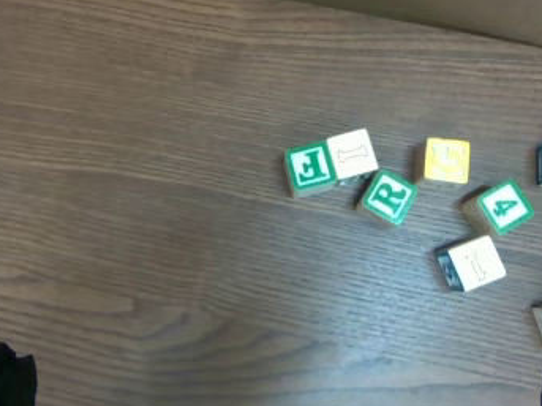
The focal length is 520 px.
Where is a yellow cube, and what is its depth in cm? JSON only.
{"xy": [443, 158], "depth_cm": 35.6}
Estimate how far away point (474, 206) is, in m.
0.355
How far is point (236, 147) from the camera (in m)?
0.391
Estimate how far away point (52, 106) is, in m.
0.399
